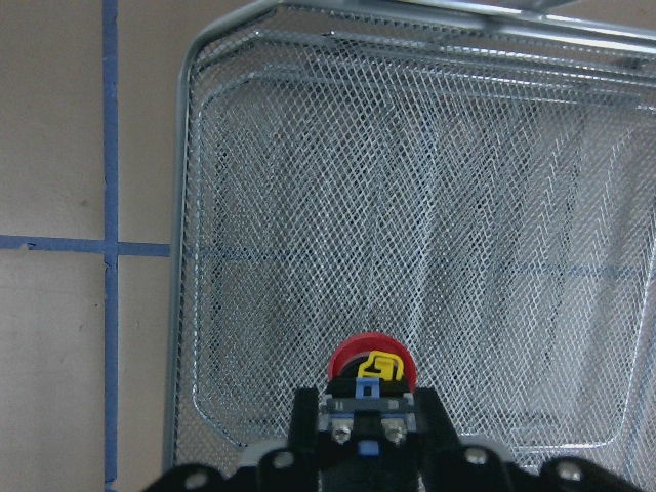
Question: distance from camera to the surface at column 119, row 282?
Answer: 36.7 centimetres

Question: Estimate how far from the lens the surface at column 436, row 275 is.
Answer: 35.1 centimetres

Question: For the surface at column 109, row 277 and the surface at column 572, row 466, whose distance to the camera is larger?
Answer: the surface at column 109, row 277

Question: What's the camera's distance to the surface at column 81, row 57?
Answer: 33.7 centimetres

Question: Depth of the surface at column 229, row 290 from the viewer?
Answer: 36.7 centimetres

